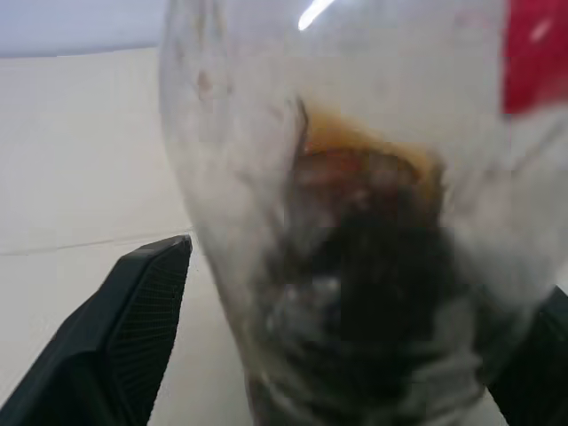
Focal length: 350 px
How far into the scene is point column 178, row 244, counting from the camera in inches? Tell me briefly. The camera is 3.6 inches from point column 178, row 244.
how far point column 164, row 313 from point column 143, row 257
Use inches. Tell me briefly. I get 0.5 inches.
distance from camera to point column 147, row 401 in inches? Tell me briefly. About 2.7 inches from the camera.
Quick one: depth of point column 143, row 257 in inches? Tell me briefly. Somewhere near 2.9 inches.
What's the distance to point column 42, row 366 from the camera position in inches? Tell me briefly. It's 2.2 inches away.
